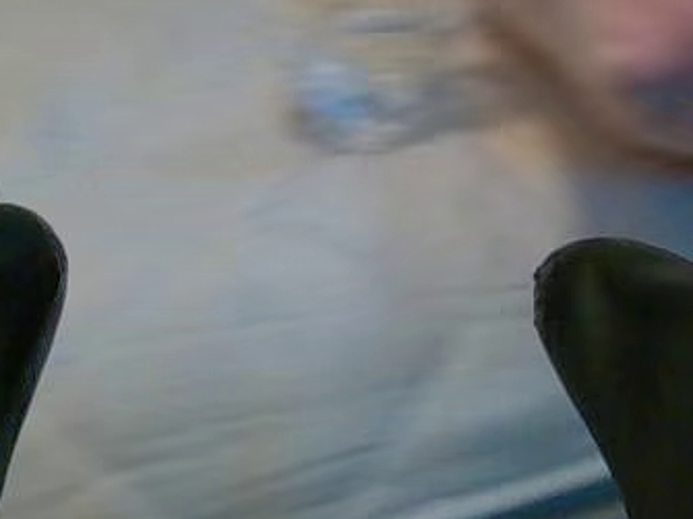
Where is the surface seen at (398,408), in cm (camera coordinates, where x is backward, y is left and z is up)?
(-29.7, -1.7, -5.1)

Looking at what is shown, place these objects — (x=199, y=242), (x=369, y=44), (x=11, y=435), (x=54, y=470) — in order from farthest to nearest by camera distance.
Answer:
(x=369, y=44) > (x=199, y=242) > (x=54, y=470) > (x=11, y=435)

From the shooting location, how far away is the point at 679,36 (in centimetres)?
26.5

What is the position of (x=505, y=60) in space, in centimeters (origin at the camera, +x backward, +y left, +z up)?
(-43.0, -8.0, 10.1)

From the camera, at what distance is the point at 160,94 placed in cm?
42.9

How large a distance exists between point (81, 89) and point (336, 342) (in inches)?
9.00

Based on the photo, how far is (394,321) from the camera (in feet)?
1.019

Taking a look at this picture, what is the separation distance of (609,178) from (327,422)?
16.3cm

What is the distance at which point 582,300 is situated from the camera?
10.0cm

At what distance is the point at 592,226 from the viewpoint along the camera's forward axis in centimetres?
34.6

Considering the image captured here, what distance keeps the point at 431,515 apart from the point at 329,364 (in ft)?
0.197

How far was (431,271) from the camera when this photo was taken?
0.326 metres

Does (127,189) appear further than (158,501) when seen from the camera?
Yes

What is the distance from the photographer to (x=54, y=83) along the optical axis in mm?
447

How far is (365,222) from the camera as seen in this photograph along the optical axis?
0.340 meters

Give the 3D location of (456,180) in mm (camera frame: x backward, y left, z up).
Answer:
(-362, -46, 34)

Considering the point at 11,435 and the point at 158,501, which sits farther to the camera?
the point at 158,501

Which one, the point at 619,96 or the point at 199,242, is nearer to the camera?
the point at 619,96

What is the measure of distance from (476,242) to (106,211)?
150mm

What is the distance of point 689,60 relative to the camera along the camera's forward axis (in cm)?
26.8

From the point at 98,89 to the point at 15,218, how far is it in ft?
1.200

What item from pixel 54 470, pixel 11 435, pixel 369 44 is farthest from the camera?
pixel 369 44

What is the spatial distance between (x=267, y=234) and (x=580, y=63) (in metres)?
0.130
